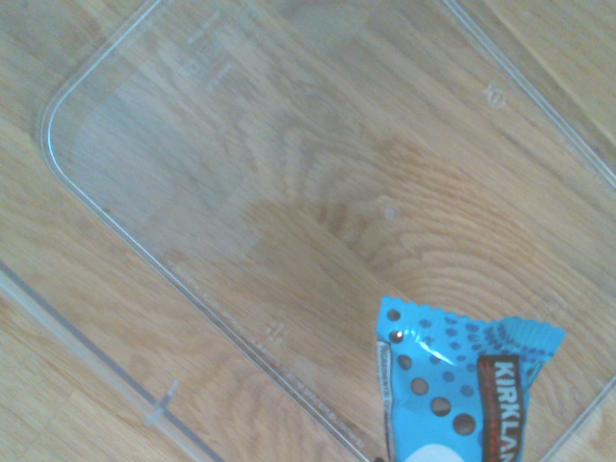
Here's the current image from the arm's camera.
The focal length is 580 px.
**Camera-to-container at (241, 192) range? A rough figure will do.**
224 mm

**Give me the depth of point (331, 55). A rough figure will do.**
227 mm

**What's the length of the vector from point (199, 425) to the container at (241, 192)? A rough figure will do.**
90 mm

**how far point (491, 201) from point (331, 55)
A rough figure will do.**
86 mm

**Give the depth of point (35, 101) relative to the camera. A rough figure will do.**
214 mm

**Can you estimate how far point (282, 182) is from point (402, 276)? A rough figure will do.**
61 mm

